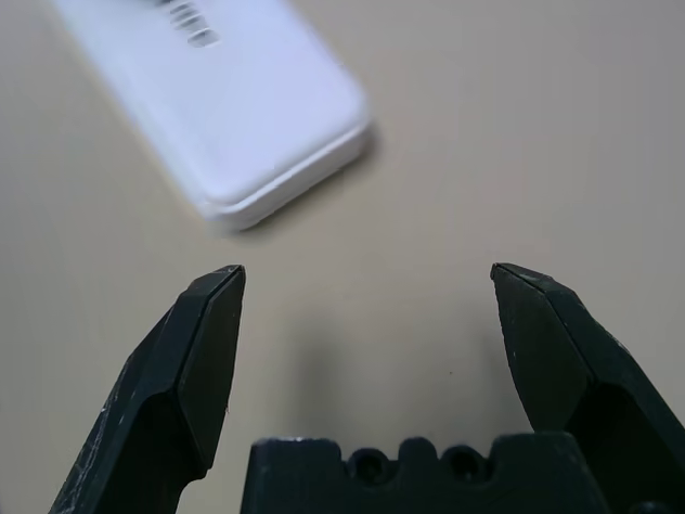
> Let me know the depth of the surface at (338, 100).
about 20.5 cm
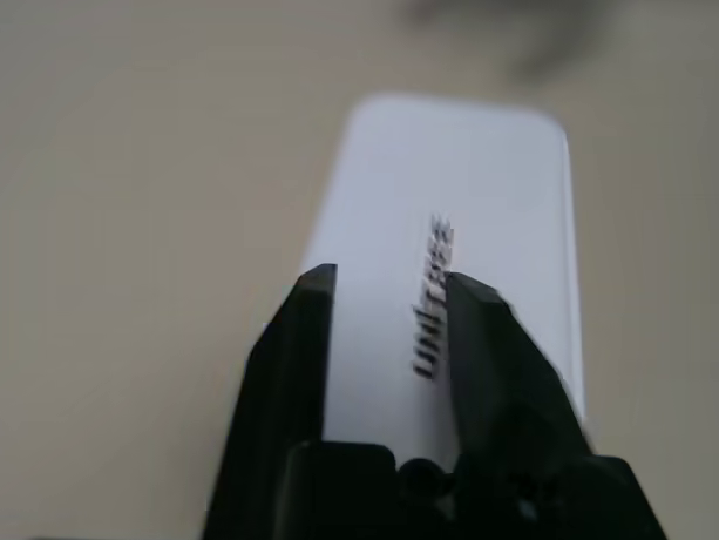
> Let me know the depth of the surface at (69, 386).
about 18.0 cm
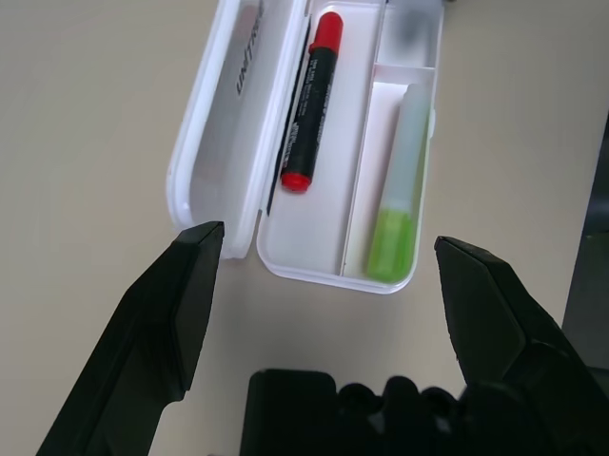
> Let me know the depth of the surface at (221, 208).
about 17.2 cm
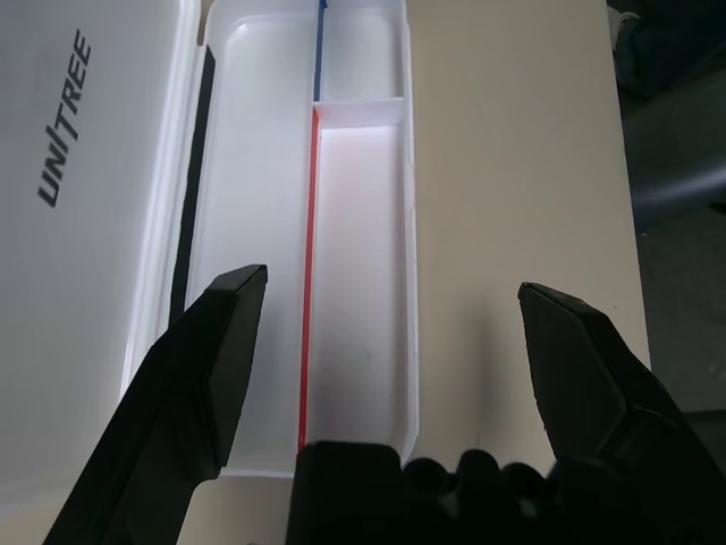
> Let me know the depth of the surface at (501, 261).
about 16.4 cm
